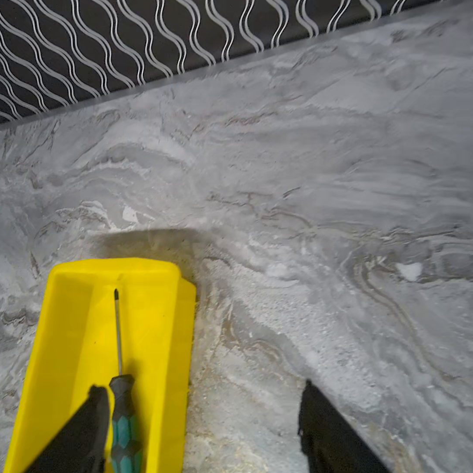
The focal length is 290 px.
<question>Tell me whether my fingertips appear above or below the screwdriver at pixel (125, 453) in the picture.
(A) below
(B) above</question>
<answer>B</answer>
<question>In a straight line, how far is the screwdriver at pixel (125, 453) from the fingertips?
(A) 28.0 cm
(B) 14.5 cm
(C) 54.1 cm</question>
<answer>A</answer>
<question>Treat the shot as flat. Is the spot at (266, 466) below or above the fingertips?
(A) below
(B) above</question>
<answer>A</answer>
